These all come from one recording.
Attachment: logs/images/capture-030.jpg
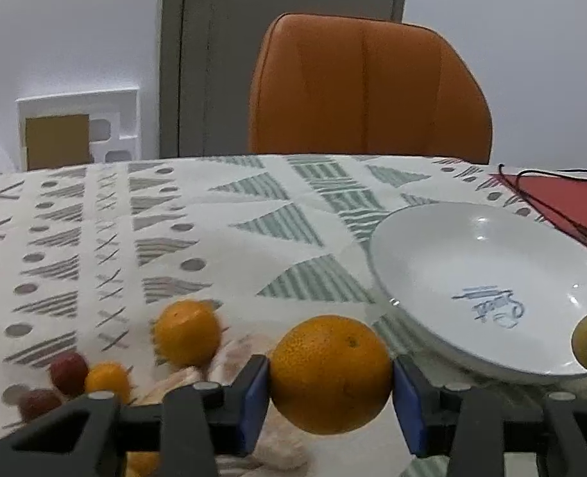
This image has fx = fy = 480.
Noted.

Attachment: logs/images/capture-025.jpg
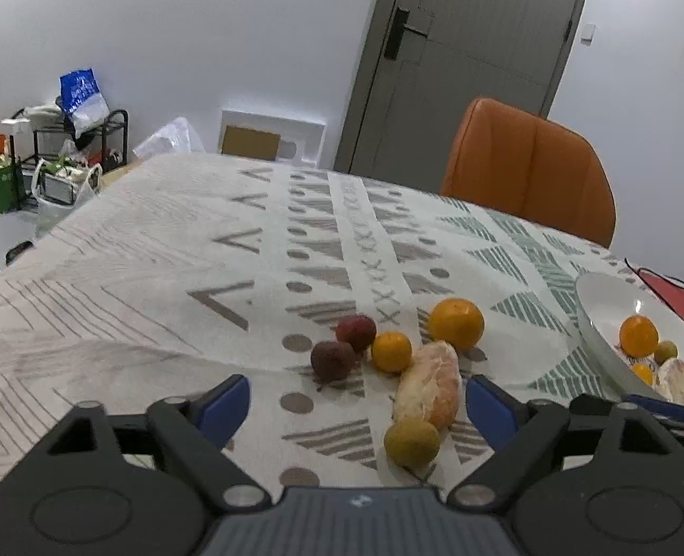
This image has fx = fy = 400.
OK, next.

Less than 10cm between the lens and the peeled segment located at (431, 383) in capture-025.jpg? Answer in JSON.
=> {"estimate": false}
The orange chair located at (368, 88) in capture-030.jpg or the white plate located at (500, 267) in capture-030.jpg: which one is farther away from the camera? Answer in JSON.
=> {"estimate": "orange chair"}
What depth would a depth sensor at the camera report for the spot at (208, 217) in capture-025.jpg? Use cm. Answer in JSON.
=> {"estimate_cm": 33.9}
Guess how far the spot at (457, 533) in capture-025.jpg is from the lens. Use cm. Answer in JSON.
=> {"estimate_cm": 4.8}
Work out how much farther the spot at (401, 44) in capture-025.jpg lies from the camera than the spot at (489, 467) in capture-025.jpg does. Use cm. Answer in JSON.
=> {"estimate_cm": 132.5}
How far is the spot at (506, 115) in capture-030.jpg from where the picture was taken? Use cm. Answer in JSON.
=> {"estimate_cm": 117.8}
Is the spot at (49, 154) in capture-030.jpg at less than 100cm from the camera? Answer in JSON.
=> {"estimate": false}
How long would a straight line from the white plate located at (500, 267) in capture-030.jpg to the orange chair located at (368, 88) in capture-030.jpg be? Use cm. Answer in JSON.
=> {"estimate_cm": 53.7}
